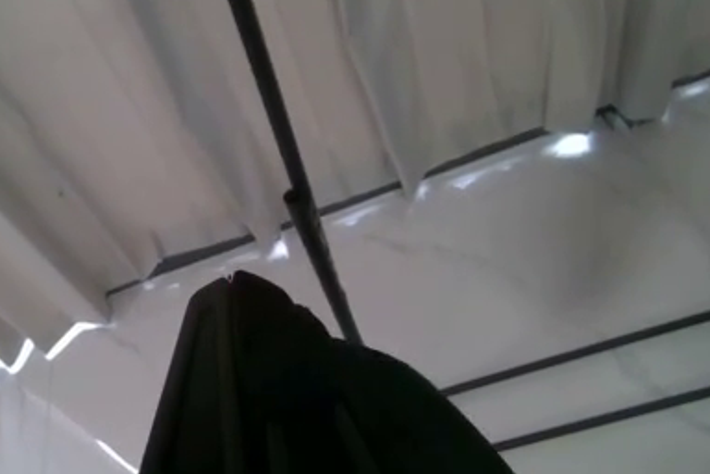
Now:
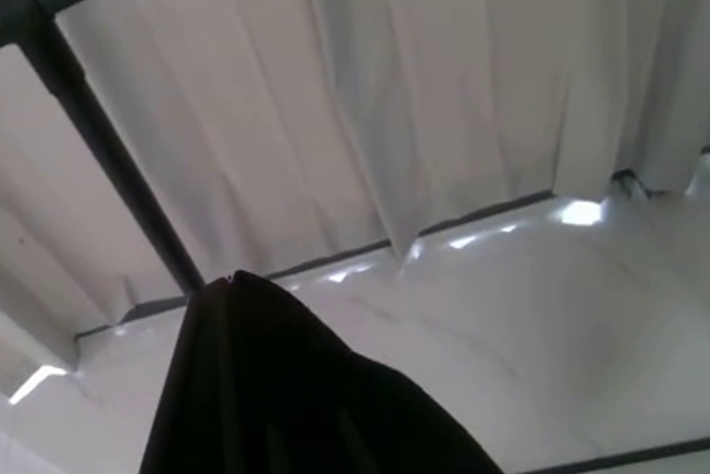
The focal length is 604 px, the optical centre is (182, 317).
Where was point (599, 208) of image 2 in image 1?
[587, 139]
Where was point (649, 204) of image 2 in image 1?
[631, 133]
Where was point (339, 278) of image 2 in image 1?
[353, 221]
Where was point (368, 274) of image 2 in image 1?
[380, 215]
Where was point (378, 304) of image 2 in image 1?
[392, 239]
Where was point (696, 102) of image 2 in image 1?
[664, 35]
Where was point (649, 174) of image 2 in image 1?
[629, 107]
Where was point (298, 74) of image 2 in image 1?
[316, 22]
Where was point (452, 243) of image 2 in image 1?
[455, 183]
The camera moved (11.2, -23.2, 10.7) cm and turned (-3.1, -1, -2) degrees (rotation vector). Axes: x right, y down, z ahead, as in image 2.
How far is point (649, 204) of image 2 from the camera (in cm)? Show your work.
Match in image 1: (631, 133)
Lens distortion: small
Without the rotation = (631, 133) rotated by (3.1, 1, 2) degrees = (663, 110)
Disparity in y = 110 - 204 = -94 px
Pixels from centre = 110 - 317 = -207 px
Depth = (focal length * move down - pixels from centre * move ahead) / disparity = (604 * (-23.2) - (-207) * 10.7) / (-94) = (-14012.8 - (-2214.9)) / (-94) = -11797.9 / (-94) = 125.5 cm
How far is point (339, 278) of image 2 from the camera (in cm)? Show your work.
Match in image 1: (353, 221)
Lens distortion: small
Without the rotation = (353, 221) rotated by (3.1, 1, 2) degrees = (370, 193)
Disparity in y = 193 - 278 = -85 px
Pixels from centre = 193 - 317 = -124 px
Depth = (focal length * move down - pixels from centre * move ahead) / disparity = (604 * (-23.2) - (-124) * 10.7) / (-85) = (-14012.8 - (-1326.8)) / (-85) = -12686 / (-85) = 149.2 cm
